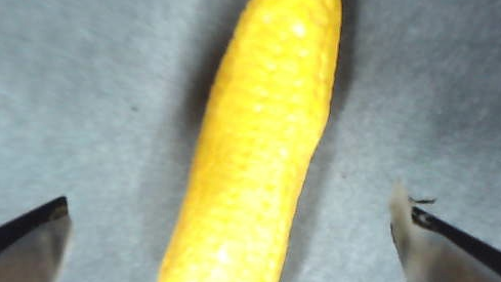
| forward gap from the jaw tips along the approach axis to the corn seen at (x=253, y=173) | 0.8 cm |
